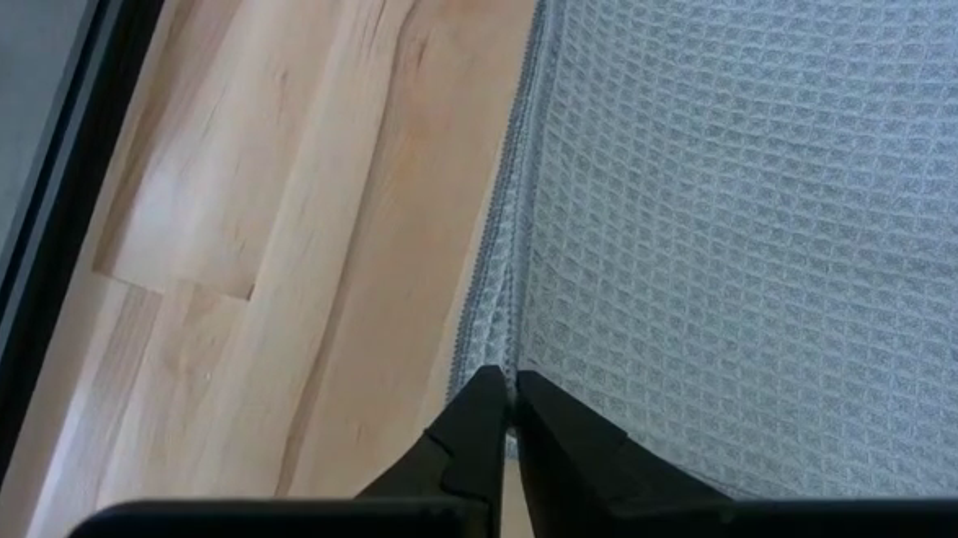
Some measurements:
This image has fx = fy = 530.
gripper tip distance to the waffle-textured cloth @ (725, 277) (centimeters): 12
